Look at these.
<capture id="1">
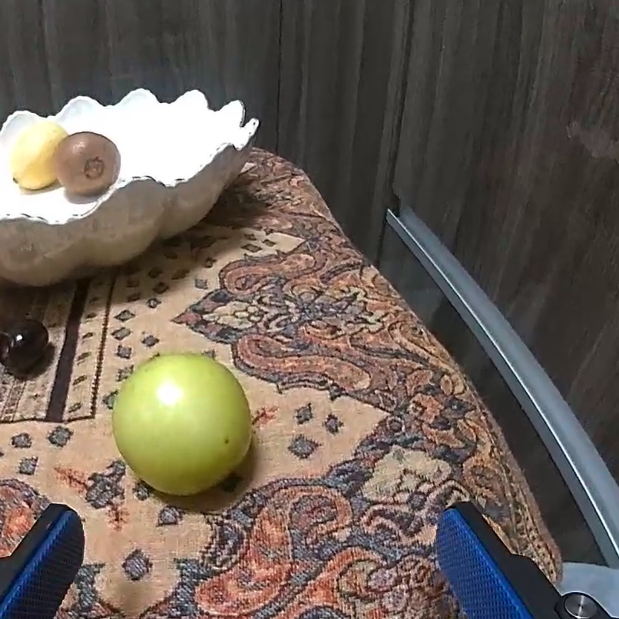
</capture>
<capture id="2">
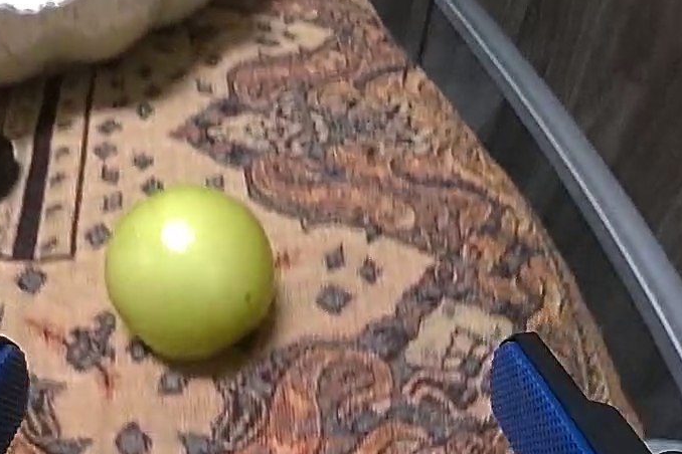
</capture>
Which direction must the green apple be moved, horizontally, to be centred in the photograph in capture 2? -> right
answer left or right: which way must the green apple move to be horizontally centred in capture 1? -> right
